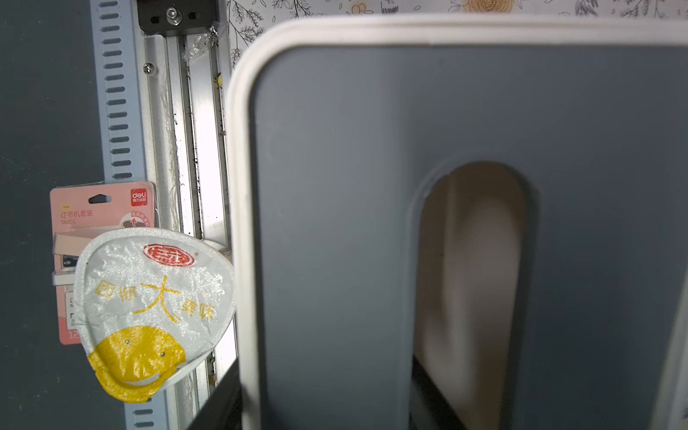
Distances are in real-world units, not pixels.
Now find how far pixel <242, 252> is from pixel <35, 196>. About 13.0 inches.
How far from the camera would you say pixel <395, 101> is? About 2.6 inches.
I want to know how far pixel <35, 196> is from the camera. About 10.0 inches.
